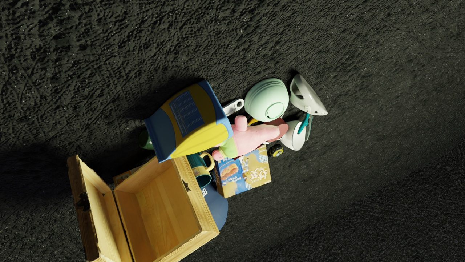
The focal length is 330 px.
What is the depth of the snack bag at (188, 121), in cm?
88.5
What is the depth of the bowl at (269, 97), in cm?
105.2
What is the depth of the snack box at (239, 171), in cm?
125.8
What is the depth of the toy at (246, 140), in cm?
107.9
